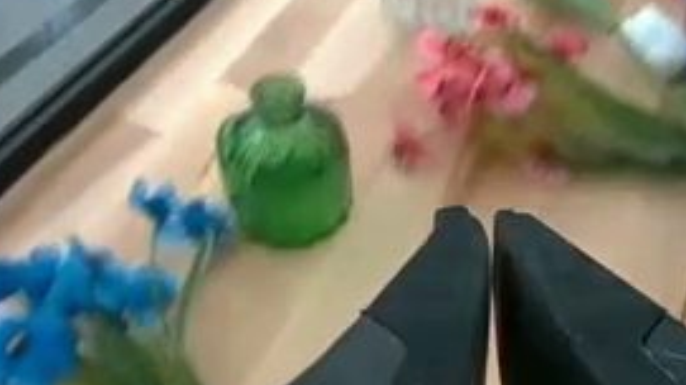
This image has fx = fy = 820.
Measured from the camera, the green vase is 39.9 cm away.
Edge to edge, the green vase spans 6.4 cm.
